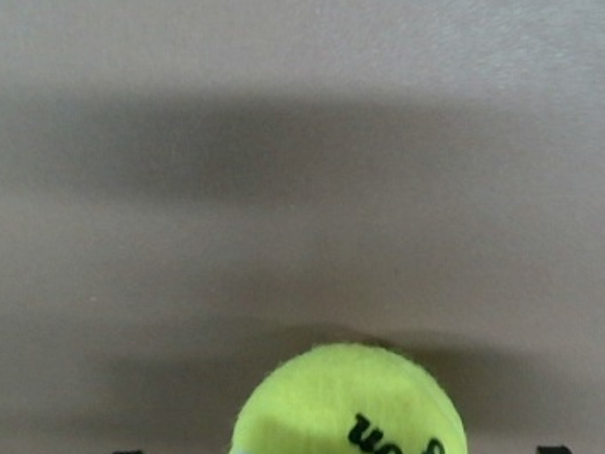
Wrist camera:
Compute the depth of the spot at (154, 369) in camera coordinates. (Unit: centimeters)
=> Close to 22.0 centimeters.
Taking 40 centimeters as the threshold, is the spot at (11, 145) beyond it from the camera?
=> no
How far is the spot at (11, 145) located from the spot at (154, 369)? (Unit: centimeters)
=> 8.1 centimeters or so.
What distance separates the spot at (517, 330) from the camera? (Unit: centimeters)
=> Looks like 19.7 centimeters.
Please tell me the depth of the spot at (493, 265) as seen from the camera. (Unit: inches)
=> Around 7.6 inches.
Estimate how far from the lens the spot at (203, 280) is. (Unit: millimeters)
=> Its depth is about 210 millimeters.
